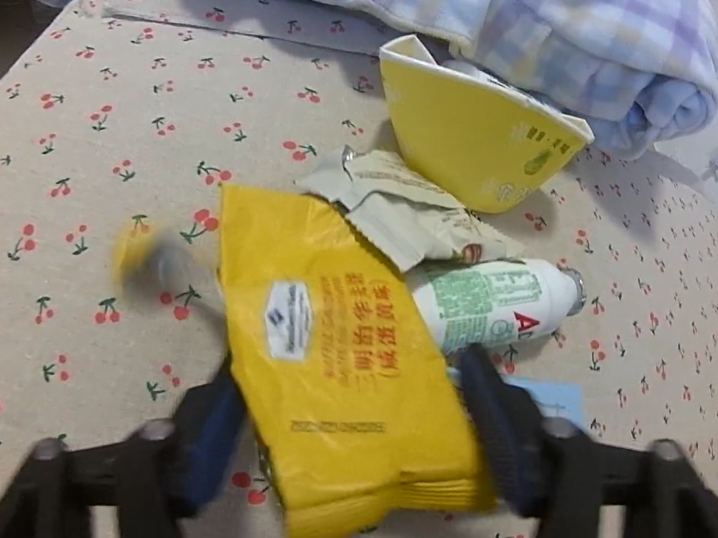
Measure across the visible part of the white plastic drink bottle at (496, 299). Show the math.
Physical size ≈ 3.6 cm
Opposite edges: (493, 261), (500, 346)
Size in the image = √((500 − 493)² + (346 − 261)²) = 85 px
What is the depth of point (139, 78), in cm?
19.0
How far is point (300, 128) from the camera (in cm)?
20.8
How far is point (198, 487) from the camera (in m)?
0.065
